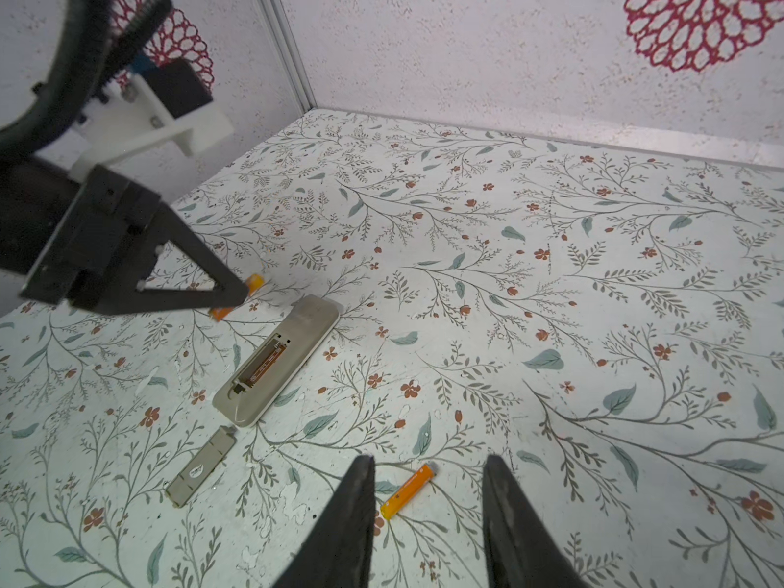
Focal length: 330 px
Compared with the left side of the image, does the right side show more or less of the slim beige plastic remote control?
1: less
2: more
1
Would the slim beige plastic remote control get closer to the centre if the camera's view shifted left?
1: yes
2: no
1
